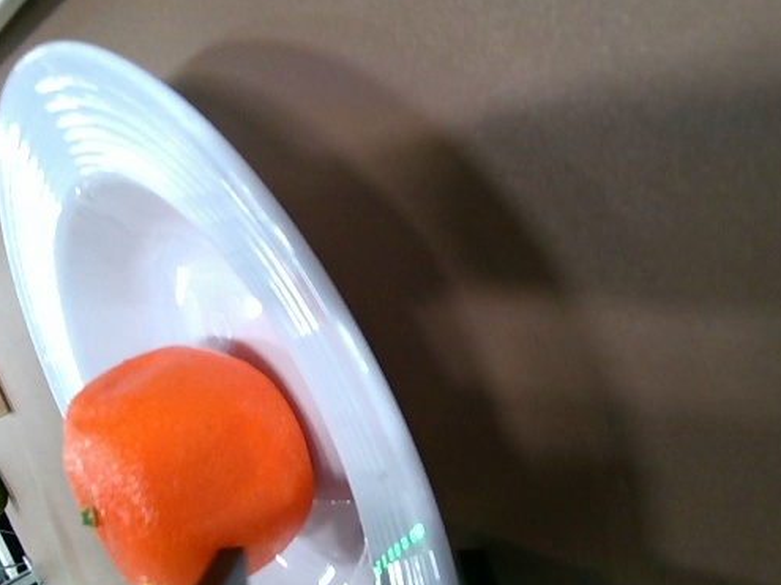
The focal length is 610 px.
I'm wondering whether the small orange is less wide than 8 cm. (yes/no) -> Yes
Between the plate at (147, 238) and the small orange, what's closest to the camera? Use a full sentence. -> The plate at (147, 238) and the small orange differ in depth, and the closer of them is the small orange.
